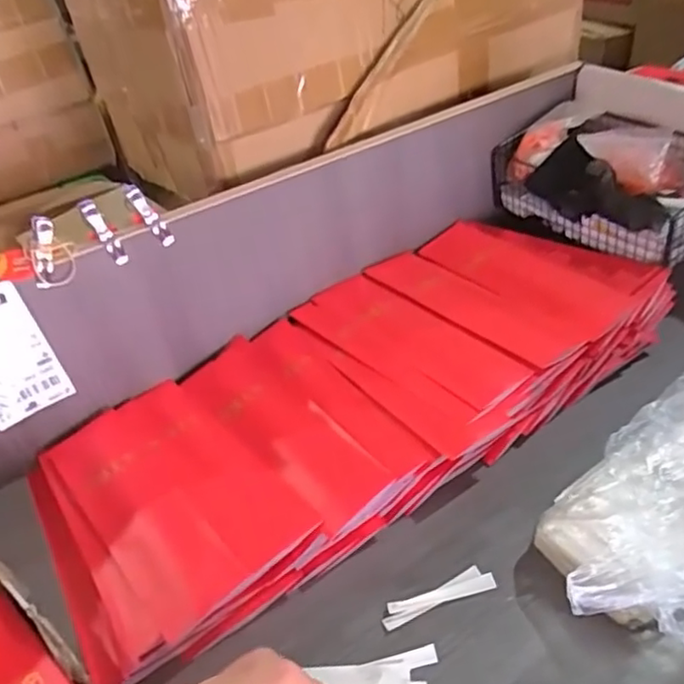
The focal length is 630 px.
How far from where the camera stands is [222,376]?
0.698 meters

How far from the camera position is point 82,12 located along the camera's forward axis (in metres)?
0.817

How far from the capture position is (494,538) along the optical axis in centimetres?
52.8

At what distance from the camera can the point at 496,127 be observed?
81.6 cm

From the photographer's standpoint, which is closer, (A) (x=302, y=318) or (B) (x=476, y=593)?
(B) (x=476, y=593)

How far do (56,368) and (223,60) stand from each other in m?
0.337

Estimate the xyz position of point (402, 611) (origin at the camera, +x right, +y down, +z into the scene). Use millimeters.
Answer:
(48, 216, 482)

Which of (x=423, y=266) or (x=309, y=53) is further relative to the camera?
(x=423, y=266)

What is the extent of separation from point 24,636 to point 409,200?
0.600 meters

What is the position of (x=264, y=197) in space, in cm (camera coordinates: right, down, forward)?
(-7.8, -14.7, 68.6)

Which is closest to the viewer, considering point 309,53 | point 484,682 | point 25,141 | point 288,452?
point 484,682

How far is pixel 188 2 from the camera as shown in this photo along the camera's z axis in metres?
0.630

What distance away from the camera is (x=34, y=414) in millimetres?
642

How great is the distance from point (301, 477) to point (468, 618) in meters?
0.185

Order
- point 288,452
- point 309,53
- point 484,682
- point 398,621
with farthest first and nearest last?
point 309,53, point 288,452, point 398,621, point 484,682

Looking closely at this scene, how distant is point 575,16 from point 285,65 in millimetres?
459

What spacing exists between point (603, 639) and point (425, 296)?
1.309ft

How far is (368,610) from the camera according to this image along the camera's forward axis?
1.596ft

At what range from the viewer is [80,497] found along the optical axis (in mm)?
585

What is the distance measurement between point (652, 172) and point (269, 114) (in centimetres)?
43.9

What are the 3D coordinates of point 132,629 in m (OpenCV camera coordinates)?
(-0.158, 0.218, 0.471)

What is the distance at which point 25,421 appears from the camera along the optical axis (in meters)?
0.643

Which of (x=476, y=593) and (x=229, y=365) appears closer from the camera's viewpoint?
(x=476, y=593)
